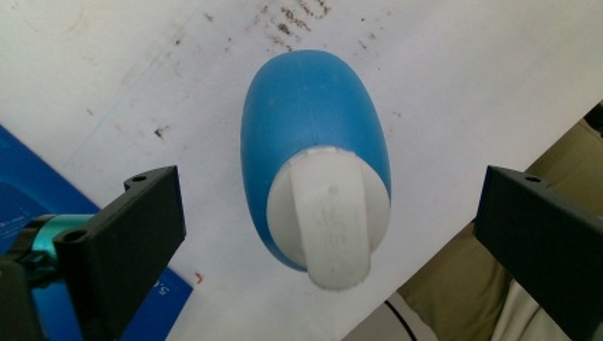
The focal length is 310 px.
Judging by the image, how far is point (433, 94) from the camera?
263 mm

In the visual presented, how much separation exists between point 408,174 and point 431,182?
0.023m

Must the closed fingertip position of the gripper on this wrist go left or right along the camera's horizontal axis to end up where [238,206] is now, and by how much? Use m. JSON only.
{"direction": "left", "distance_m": 0.066}

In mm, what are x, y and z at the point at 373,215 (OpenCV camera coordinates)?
(19, 12, 81)

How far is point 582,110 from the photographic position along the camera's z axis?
270 mm

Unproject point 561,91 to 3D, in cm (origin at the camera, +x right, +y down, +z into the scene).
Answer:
(22.5, -6.9, 26.6)

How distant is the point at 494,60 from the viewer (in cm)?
25.9

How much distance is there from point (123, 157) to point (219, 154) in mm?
83

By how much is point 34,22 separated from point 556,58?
0.428 meters

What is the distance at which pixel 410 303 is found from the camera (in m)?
0.454

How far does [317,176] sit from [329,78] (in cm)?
4.6

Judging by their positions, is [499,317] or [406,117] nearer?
[406,117]

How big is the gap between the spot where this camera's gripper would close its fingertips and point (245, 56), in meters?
0.181

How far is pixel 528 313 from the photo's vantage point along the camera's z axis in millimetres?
372

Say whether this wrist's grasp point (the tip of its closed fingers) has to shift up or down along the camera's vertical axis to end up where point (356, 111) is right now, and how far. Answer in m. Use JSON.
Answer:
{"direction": "up", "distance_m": 0.027}

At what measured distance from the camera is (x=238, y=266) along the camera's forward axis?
28.6 cm

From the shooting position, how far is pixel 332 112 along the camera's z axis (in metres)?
0.099

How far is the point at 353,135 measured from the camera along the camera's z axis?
0.098 metres

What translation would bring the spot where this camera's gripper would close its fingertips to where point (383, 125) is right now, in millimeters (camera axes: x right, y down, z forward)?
(61, -46, 154)

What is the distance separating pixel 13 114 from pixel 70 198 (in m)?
0.084

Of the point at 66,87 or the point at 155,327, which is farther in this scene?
the point at 66,87

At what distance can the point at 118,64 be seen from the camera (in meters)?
0.250

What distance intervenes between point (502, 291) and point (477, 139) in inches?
10.59

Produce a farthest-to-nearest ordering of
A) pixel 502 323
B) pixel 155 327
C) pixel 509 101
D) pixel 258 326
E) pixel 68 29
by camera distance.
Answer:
pixel 502 323
pixel 258 326
pixel 509 101
pixel 68 29
pixel 155 327

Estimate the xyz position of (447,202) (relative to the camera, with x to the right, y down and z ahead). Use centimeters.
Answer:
(13.4, 2.9, 28.2)

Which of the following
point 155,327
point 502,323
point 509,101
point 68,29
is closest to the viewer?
point 155,327
